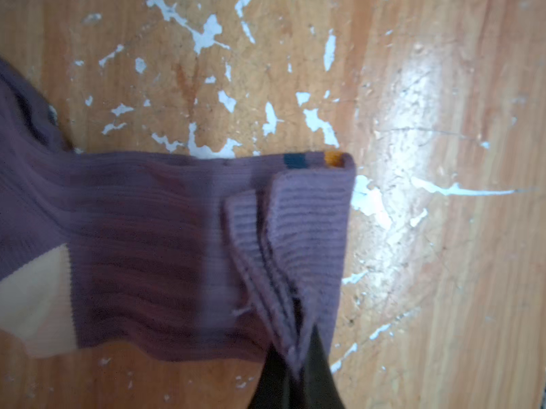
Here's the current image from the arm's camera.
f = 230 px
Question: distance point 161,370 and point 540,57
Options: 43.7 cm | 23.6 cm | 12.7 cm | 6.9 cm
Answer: 23.6 cm

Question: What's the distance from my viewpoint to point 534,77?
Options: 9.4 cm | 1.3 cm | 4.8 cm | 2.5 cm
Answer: 9.4 cm

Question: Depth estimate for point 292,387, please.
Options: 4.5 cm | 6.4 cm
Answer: 6.4 cm

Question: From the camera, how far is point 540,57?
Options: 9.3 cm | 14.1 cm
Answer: 9.3 cm

